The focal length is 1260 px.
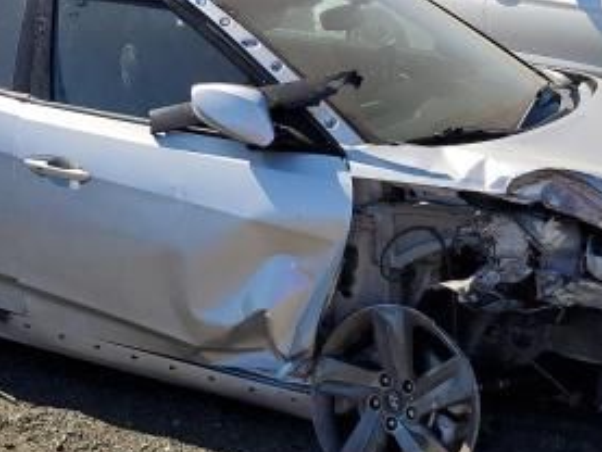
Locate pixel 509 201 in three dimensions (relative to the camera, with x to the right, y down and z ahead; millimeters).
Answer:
(642, -77, 3893)

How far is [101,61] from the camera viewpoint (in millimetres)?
4511

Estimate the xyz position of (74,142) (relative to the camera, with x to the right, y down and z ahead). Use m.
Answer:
(-0.79, -0.29, 4.38)

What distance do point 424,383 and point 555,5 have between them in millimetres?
6519

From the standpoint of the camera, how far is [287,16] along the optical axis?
4516 millimetres

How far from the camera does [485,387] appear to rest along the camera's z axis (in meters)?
4.17

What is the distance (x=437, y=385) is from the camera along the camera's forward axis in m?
4.01

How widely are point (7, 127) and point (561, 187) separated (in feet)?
6.50

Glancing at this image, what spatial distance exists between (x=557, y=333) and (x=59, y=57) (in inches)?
79.3

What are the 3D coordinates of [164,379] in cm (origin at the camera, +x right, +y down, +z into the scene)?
(-49, 55, 448)

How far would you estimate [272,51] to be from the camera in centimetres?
431

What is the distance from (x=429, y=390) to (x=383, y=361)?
0.56 feet

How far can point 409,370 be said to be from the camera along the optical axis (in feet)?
13.3

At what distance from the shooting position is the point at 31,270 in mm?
4545

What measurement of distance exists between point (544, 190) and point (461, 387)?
0.67 metres

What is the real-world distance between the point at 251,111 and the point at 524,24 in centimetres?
650

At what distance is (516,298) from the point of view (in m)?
3.98

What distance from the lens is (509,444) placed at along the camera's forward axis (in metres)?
4.36
